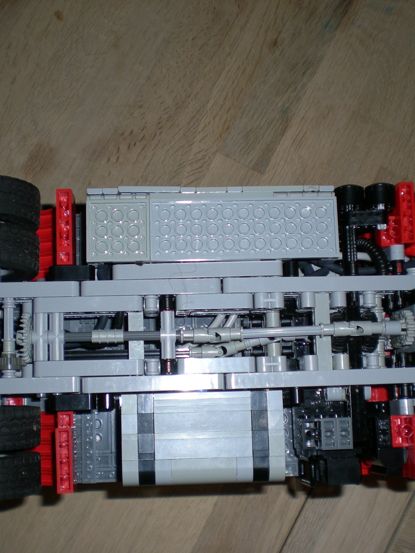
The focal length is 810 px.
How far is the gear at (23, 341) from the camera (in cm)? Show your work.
Endpoints: (24, 313), (24, 363)
Real size ≈ 2.5 cm
Size in pixels = 363 - 313 = 50 px
Depth = focal length · real size / size in pixels = 810 · 2.5 / 50 = 40.5 cm
